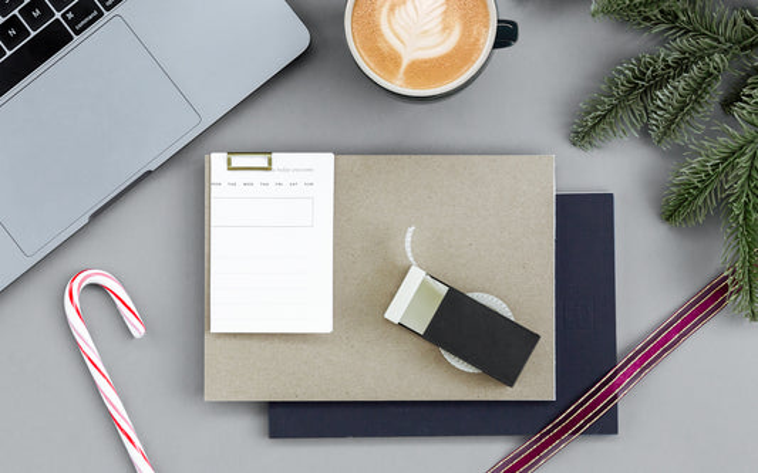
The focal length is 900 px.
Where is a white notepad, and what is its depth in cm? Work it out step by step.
Location: (272, 242)
Edges: (270, 331), (272, 154)
Size in the image = sqrt((272 - 270)^2 + (331 - 154)^2) = 177 px
Physical size: about 10.6 cm
Depth = focal length * physical size / size in the image = 900 * 10.6 / 177 = 53.9 cm
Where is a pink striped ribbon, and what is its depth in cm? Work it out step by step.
Location: (617, 379)
Edges: (489, 470), (728, 277)
Size in the image = sqrt((728 - 489)^2 + (470 - 277)^2) = 307 px
Physical size: about 18.7 cm
Depth = focal length * physical size / size in the image = 900 * 18.7 / 307 = 54.8 cm
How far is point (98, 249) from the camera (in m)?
0.551
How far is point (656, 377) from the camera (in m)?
0.556
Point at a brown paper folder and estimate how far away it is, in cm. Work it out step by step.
Location: (373, 263)
Edges: (208, 399), (552, 189)
Size in the image = sqrt((552 - 208)^2 + (399 - 189)^2) = 403 px
Physical size: about 24.2 cm
Depth = focal length * physical size / size in the image = 900 * 24.2 / 403 = 54.0 cm
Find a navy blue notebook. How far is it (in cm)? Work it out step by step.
Location: (505, 415)
Edges: (269, 435), (613, 284)
Size in the image = sqrt((613 - 269)^2 + (435 - 284)^2) = 376 px
Physical size: about 22.8 cm
Depth = focal length * physical size / size in the image = 900 * 22.8 / 376 = 54.6 cm
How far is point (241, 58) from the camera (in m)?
0.528
